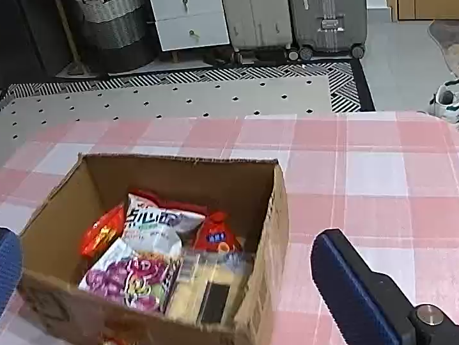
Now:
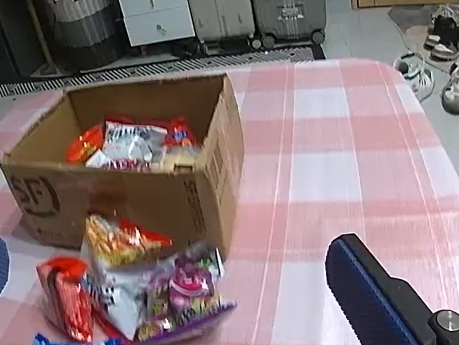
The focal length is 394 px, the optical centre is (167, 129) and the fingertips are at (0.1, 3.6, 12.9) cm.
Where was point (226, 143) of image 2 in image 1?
[272, 263]
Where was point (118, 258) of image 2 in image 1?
out of view
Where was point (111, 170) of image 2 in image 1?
[131, 291]
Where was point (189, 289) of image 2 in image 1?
out of view
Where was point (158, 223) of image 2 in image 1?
out of view
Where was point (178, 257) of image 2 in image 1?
out of view
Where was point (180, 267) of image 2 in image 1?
out of view
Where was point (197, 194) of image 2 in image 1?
out of view
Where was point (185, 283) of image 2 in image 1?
out of view
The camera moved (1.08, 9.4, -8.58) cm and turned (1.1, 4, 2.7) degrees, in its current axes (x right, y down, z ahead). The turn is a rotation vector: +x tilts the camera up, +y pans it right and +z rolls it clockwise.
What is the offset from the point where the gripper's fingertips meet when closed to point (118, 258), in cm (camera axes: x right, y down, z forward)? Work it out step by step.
Match in image 1: out of view, so can't triangulate
Depth by eye: about 30.6 cm
Right of the camera: about -4.0 cm
Down from the camera: about 10.5 cm
Offset = (right, down, depth) - fingertips = (-4.0, 10.5, 30.6) - (0.1, 3.6, 12.9) = (-4.1, 6.9, 17.7) cm
Between the fingers? no
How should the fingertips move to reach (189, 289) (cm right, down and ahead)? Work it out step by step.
Match in image 1: out of view, so can't triangulate
Depth by eye: about 28.4 cm
Right of the camera: about 1.7 cm
Down from the camera: about 12.2 cm
Offset = (right, down, depth) - fingertips = (1.7, 12.2, 28.4) - (0.1, 3.6, 12.9) = (1.6, 8.6, 15.5) cm
Between the fingers? no
